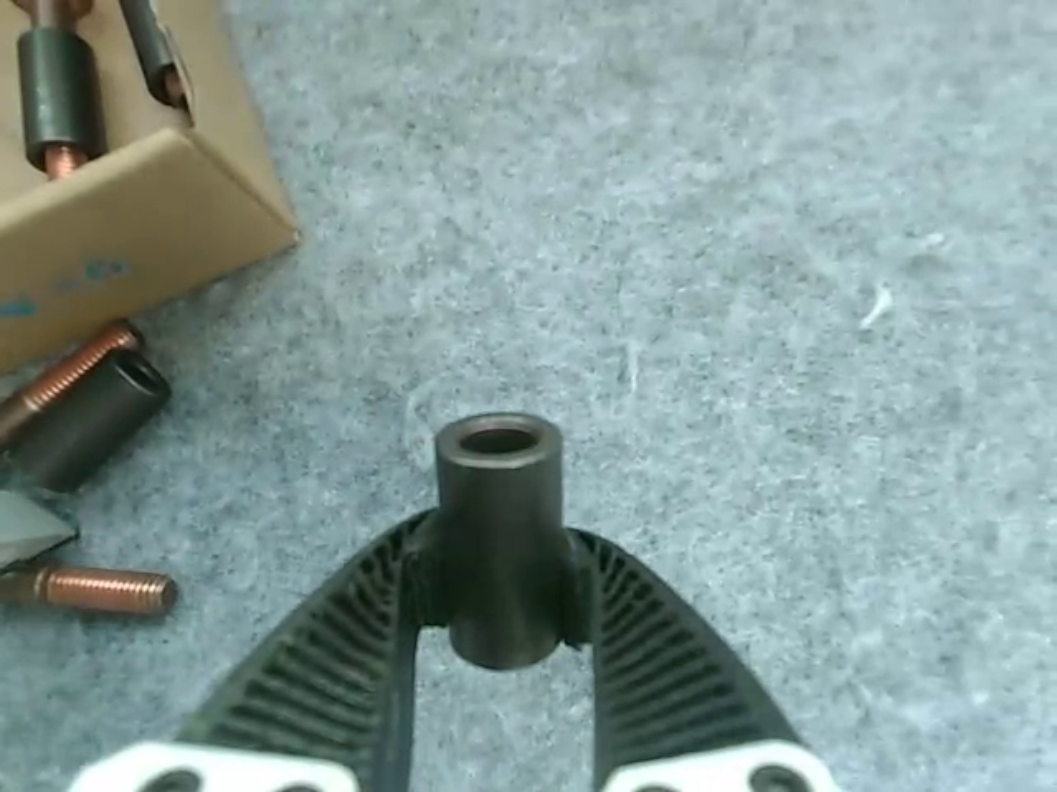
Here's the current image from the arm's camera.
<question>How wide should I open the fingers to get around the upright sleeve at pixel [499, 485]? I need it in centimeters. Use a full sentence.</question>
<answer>The physical width of the upright sleeve at pixel [499, 485] comes out to 2.2 cm.</answer>
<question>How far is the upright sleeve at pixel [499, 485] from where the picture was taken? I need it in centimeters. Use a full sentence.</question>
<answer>Along the camera's viewing axis, the upright sleeve at pixel [499, 485] is 10.2 cm out.</answer>
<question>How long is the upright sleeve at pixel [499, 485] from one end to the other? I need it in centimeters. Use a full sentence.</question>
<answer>The physical length of the upright sleeve at pixel [499, 485] comes to roughly 3.8 cm.</answer>
